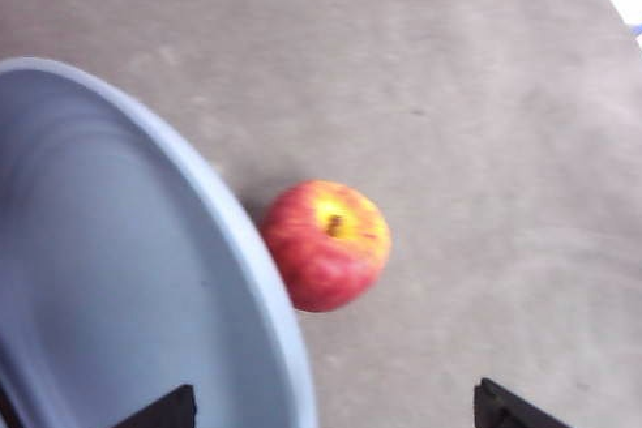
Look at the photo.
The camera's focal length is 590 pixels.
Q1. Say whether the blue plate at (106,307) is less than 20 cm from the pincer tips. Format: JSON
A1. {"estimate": true}

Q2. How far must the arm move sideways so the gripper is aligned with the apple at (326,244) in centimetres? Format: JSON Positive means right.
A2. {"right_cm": -0.5}

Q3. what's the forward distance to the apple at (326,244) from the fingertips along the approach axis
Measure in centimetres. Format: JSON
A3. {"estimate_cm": 20.0}

